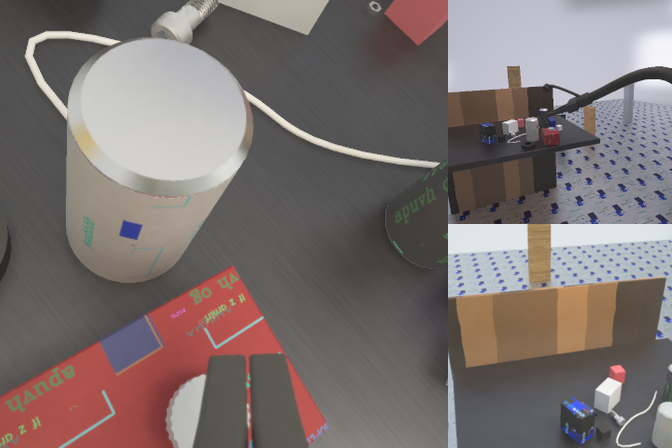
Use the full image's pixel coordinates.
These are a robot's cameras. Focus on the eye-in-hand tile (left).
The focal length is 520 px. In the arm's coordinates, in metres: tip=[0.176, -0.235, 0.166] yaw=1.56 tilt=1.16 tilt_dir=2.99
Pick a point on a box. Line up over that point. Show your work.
Box: at (137, 377)
Going straight down, the gripper lands at: (188, 391)
Error right in the image ≈ -0.018 m
Error up in the image ≈ 0.007 m
Image right, in the arm's axes = (cos(yaw), sin(yaw)) = (cos(1.56), sin(1.56)) = (0.011, 1.000)
Image up, in the arm's axes = (-sin(yaw), cos(yaw)) = (-1.000, 0.011)
Move = error right × image right + error up × image up = -0.018 × (0.011, 1.000) + 0.007 × (-1.000, 0.011) = (-0.007, -0.018) m
New position = tip + move = (0.176, -0.235) + (-0.007, -0.018) = (0.169, -0.253) m
Distance to move = √((-0.007)² + (-0.018)²) = 0.019 m
Lined up before the move (within 0.02 m)? 0.019 < 0.02, so yes
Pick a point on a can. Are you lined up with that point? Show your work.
Can: at (148, 153)
Going straight down, the gripper lands at: (188, 391)
Error right in the image ≈ -0.026 m
Error up in the image ≈ 0.070 m
Image right, in the arm's axes = (cos(yaw), sin(yaw)) = (cos(1.56), sin(1.56)) = (0.011, 1.000)
Image up, in the arm's axes = (-sin(yaw), cos(yaw)) = (-1.000, 0.011)
Move = error right × image right + error up × image up = -0.026 × (0.011, 1.000) + 0.070 × (-1.000, 0.011) = (-0.070, -0.025) m
New position = tip + move = (0.176, -0.235) + (-0.070, -0.025) = (0.106, -0.260) m
Distance to move = √((-0.070)² + (-0.025)²) = 0.074 m
Lined up (within 0.02 m)? 0.074 ≥ 0.02, so no
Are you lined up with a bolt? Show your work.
Bolt: at (186, 17)
Going straight down, the gripper lands at: (188, 391)
Error right in the image ≈ 0.005 m
Error up in the image ≈ 0.227 m
Image right, in the arm's axes = (cos(yaw), sin(yaw)) = (cos(1.56), sin(1.56)) = (0.011, 1.000)
Image up, in the arm's axes = (-sin(yaw), cos(yaw)) = (-1.000, 0.011)
Move = error right × image right + error up × image up = 0.005 × (0.011, 1.000) + 0.227 × (-1.000, 0.011) = (-0.227, 0.007) m
New position = tip + move = (0.176, -0.235) + (-0.227, 0.007) = (-0.051, -0.228) m
Distance to move = √((-0.227)² + 0.007²) = 0.227 m
Lined up (within 0.02 m)? 0.227 ≥ 0.02, so no
